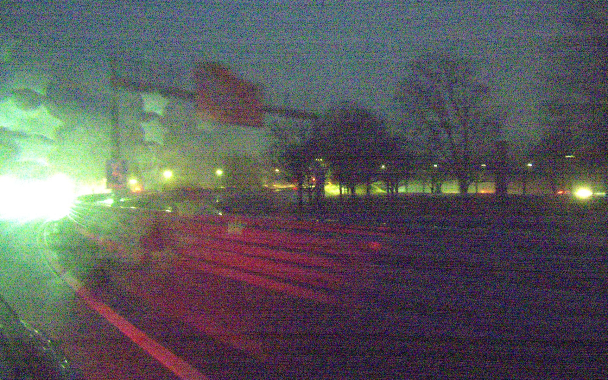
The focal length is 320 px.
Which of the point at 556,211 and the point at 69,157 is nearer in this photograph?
the point at 69,157

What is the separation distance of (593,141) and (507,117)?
1100 centimetres

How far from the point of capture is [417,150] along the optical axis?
41149 mm

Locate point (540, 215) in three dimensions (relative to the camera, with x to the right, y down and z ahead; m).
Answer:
(22.63, 2.39, 29.69)

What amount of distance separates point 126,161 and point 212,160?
13.9 feet

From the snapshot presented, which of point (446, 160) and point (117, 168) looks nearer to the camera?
point (117, 168)

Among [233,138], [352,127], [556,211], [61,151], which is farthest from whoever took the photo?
[556,211]

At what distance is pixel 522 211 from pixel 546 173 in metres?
18.5

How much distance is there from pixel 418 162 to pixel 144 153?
30819mm

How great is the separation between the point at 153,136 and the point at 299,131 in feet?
89.5

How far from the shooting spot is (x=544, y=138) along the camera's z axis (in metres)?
21.5

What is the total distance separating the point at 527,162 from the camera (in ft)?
87.0

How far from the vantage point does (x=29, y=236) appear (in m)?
11.7

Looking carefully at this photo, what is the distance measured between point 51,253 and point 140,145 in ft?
21.1

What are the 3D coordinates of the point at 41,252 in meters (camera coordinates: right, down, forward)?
(-6.88, 1.64, 8.44)

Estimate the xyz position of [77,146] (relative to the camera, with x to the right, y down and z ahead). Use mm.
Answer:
(-8932, -1665, 12708)

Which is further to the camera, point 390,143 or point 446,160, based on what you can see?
point 446,160

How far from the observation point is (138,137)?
13.7 m

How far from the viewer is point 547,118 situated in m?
18.3

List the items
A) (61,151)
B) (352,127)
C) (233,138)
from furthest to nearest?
(352,127) → (233,138) → (61,151)

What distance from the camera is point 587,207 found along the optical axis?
106 feet

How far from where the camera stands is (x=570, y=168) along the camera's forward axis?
1875 cm

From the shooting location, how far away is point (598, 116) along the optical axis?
17.7m
